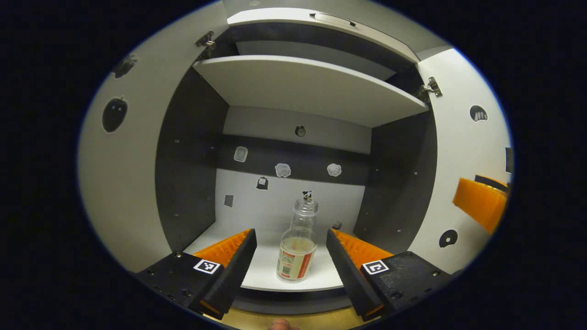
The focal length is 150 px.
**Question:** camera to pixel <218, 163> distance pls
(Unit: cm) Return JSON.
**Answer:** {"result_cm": 40.3}

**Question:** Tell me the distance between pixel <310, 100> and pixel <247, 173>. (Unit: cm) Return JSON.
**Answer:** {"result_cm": 28.3}

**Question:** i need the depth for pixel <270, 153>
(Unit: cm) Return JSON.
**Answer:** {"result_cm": 41.0}

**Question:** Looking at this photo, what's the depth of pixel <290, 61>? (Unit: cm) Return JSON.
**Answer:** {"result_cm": 17.8}

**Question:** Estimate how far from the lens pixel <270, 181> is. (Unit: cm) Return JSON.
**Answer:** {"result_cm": 41.2}

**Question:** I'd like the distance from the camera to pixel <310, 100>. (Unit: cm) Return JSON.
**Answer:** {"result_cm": 32.5}

